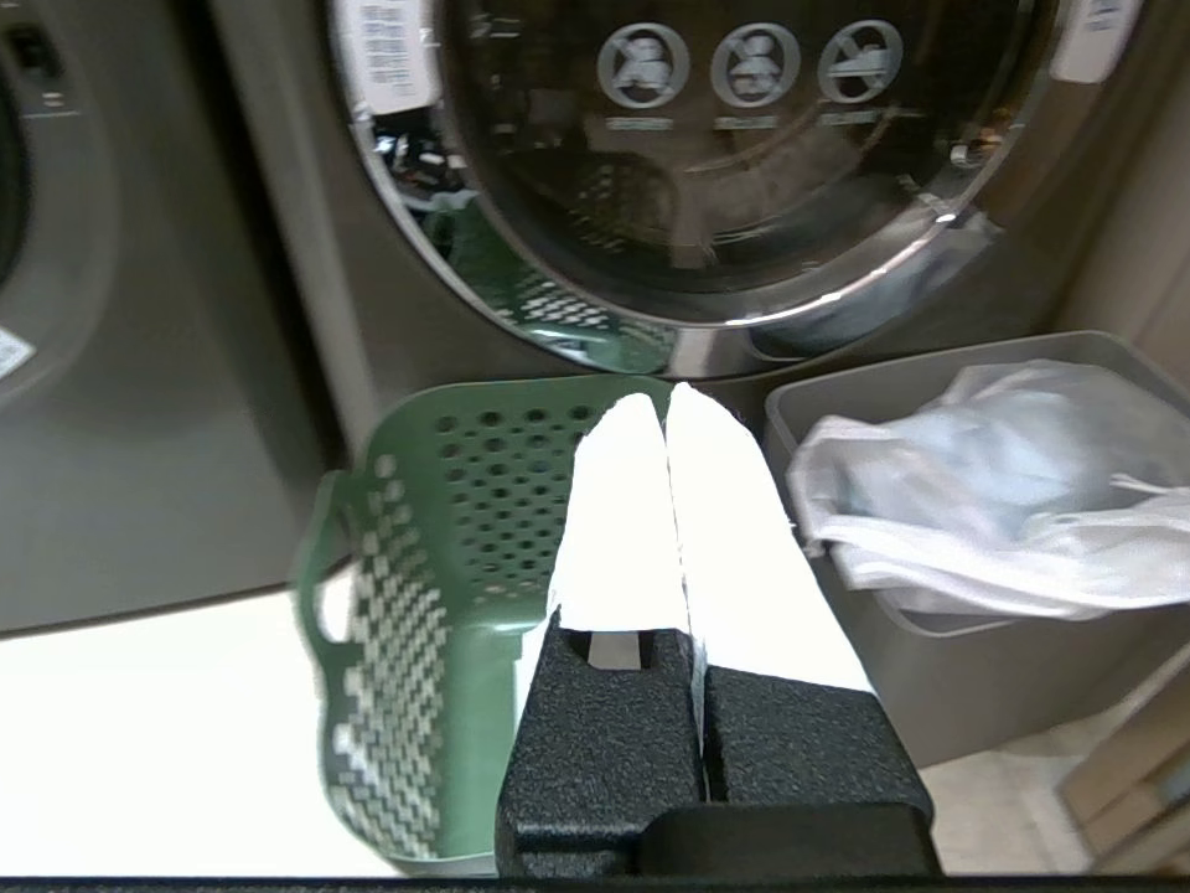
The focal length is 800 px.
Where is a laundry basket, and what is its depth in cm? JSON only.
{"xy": [448, 510], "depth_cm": 74.1}
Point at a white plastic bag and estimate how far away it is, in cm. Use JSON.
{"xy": [1031, 504], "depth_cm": 58.7}
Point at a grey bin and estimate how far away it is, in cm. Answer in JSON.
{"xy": [982, 680], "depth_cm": 61.2}
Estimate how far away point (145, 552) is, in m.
0.803
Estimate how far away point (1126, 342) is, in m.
0.729
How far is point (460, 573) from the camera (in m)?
0.800
